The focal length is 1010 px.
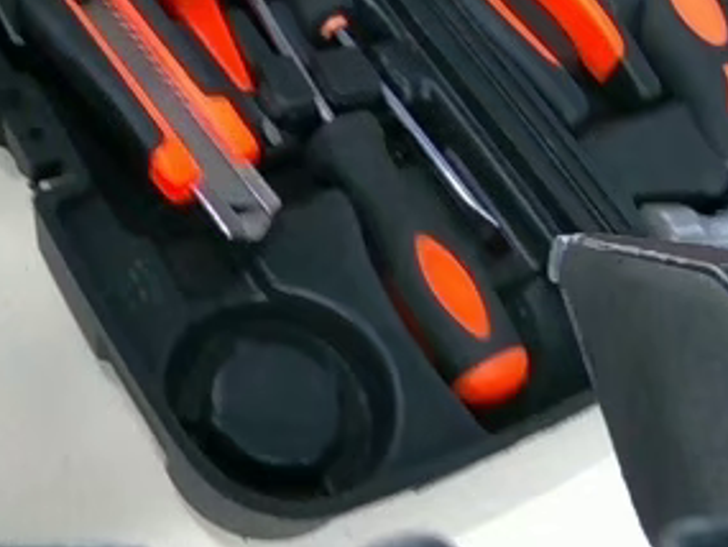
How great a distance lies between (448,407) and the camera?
0.26 metres

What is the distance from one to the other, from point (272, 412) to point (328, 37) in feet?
0.43

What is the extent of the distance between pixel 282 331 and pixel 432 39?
0.363 feet

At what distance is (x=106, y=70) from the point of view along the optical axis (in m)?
0.26

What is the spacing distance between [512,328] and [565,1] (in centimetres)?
12.7

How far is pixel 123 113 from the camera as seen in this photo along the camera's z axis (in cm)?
26.0

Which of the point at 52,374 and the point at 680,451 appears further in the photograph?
the point at 52,374

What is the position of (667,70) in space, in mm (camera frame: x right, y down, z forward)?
(95, -65, 343)

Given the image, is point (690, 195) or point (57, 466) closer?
point (57, 466)

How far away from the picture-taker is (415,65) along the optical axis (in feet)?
1.02

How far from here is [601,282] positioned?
0.326 feet

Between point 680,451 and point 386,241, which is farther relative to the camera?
point 386,241

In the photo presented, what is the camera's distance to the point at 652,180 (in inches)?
12.49

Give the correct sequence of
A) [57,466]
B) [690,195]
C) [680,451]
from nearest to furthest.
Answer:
[680,451] < [57,466] < [690,195]

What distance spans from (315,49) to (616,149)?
0.10 metres

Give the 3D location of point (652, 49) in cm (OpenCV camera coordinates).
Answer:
(9.2, -7.3, 34.7)

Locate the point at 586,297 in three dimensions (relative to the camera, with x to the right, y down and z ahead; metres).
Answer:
(0.021, 0.002, 0.103)

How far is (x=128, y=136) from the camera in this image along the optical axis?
0.26 metres

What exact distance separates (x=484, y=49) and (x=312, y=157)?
2.69 inches

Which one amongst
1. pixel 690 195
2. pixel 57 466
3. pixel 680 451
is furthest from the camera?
pixel 690 195

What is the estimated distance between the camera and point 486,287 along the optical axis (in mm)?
280

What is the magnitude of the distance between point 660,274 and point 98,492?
18.2 centimetres

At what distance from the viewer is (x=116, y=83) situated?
10.33 inches
